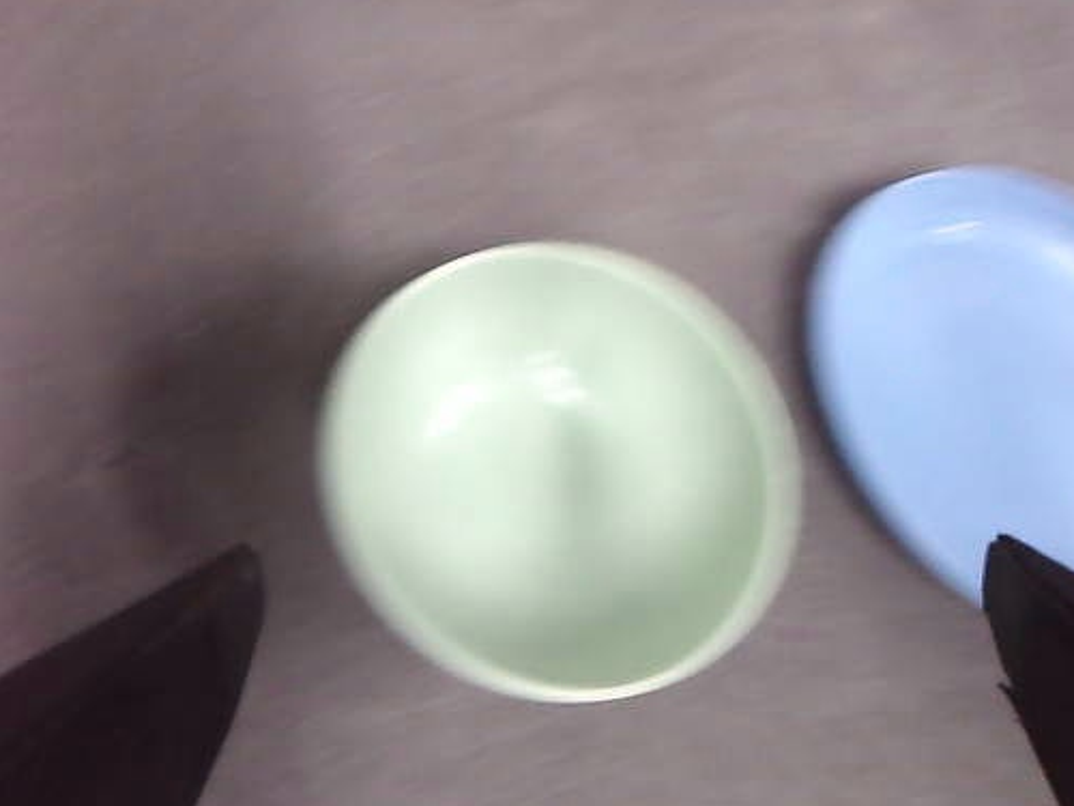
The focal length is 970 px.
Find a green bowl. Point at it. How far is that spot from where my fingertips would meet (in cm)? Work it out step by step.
Where the fingertips would meet: pixel (636, 568), depth ≈ 12.3 cm
Green bowl: pixel (559, 467), depth ≈ 33.9 cm
Ahead = object depth - fingertip depth = 33.9 - 12.3 = 21.6 cm
Right of the fingertips ≈ -2.5 cm
Down from the fingertips ≈ 1.7 cm
Distance = √(ahead² + right² + down²) = √(21.6² + (-2.5)² + 1.7²) = 21.8 cm
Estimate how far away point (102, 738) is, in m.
0.091
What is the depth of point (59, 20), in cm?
34.8
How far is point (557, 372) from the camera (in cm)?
33.8
